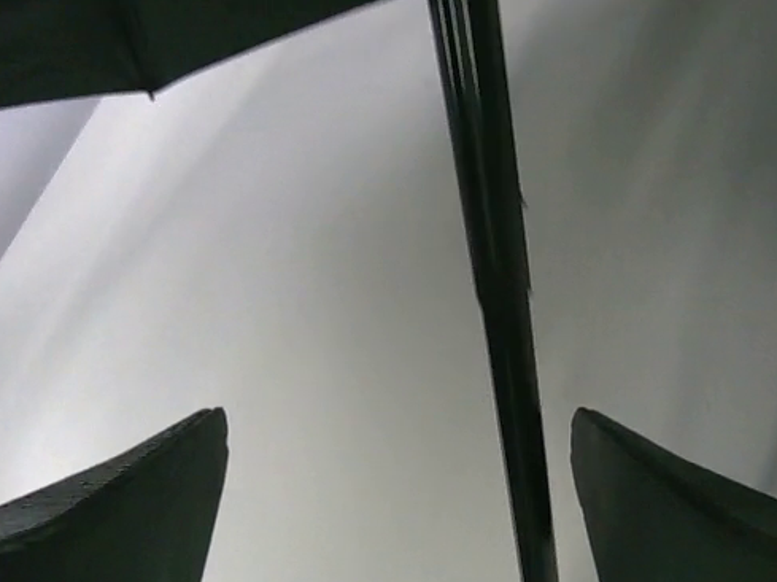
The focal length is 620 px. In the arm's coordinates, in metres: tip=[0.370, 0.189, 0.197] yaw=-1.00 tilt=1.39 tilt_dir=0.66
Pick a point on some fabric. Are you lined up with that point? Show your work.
Fabric: at (164, 283)
Spot straight below the gripper: (579, 544)
Gap right in the image ≈ -0.316 m
Gap up in the image ≈ 0.241 m
Image right, in the arm's axes = (cos(yaw), sin(yaw)) = (cos(-1.00), sin(-1.00)) = (0.540, -0.841)
Image up, in the arm's axes = (-sin(yaw), cos(yaw)) = (0.841, 0.540)
Move = gap right × image right + gap up × image up = -0.316 × (0.540, -0.841) + 0.241 × (0.841, 0.540) = (0.032, 0.396) m
Goal = tip + move = (0.370, 0.189) + (0.032, 0.396) = (0.402, 0.585) m
Length of the move = √(0.032² + 0.396²) = 0.397 m
Lined up (within 0.02 m)? 0.397 ≥ 0.02, so no
